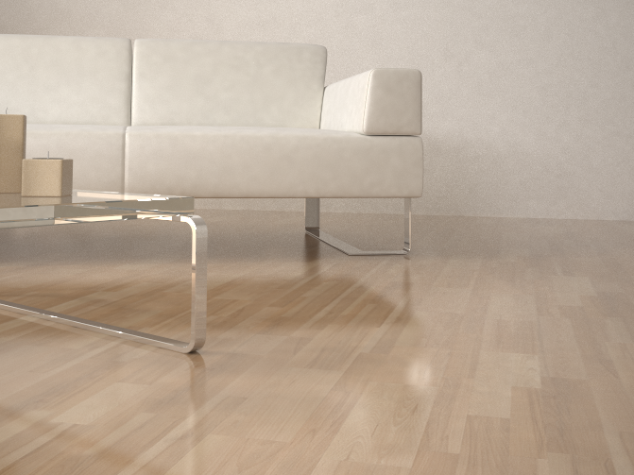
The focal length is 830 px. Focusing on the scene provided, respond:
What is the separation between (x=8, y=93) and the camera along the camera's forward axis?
2.82m

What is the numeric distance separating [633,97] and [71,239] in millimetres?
2693

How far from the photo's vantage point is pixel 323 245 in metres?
2.90

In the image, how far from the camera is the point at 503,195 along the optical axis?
4.18m

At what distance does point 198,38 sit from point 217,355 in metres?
3.40

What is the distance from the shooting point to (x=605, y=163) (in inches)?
159

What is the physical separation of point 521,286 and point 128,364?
1.10 m

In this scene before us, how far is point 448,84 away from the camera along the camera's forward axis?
418 cm

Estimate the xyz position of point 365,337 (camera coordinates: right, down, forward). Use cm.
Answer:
(8, 17, 150)

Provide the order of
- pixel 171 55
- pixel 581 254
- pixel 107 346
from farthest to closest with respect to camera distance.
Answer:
pixel 171 55 > pixel 581 254 > pixel 107 346

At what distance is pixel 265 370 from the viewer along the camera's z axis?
1.28m

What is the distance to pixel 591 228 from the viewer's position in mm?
3643

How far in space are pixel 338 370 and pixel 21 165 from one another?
649mm

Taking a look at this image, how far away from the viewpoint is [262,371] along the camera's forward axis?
1.27 metres

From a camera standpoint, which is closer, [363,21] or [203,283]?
[203,283]

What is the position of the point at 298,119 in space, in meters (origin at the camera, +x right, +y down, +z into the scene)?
(-0.07, -0.43, 3.02)

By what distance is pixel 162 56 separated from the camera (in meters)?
2.95

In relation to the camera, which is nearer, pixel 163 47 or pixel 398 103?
pixel 398 103

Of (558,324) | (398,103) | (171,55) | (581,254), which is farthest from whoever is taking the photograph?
(171,55)

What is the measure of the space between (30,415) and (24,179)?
0.42 meters

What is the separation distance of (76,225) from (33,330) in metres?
2.08

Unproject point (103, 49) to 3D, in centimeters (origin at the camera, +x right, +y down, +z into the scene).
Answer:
(-77, -67, 291)
